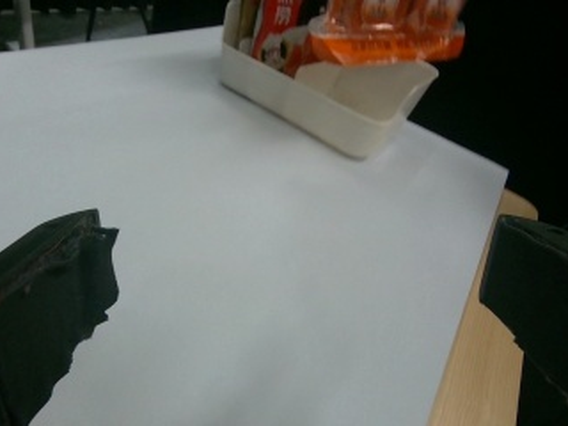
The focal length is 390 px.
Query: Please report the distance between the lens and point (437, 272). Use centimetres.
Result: 32.9
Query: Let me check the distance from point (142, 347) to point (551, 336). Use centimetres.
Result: 18.4
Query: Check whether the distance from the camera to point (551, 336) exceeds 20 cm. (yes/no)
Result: no
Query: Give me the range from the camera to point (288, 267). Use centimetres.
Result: 27.9
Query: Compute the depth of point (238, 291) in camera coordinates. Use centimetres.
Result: 24.8
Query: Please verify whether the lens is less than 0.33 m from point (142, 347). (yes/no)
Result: yes
